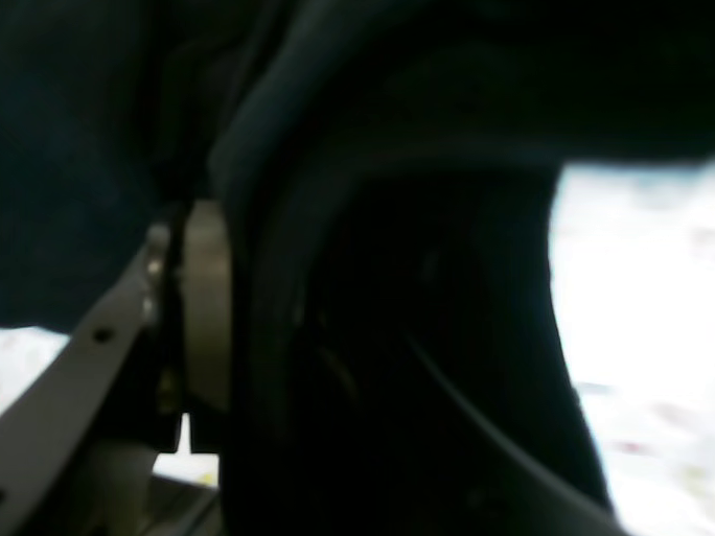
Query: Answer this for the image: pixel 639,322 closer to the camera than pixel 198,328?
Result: no
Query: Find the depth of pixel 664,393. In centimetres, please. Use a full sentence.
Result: Pixel 664,393 is at a depth of 22 cm.
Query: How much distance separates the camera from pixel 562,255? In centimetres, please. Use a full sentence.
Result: The depth of pixel 562,255 is 22 cm.
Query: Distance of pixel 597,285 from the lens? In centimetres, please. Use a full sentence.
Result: Pixel 597,285 lies at roughly 22 cm from the camera.
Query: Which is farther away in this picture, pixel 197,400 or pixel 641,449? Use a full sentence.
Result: Of pixel 197,400 and pixel 641,449, the more distant from the viewpoint is pixel 641,449.
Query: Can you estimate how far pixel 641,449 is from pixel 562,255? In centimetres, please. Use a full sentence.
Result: The real-world distance between pixel 562,255 and pixel 641,449 is approximately 8 cm.
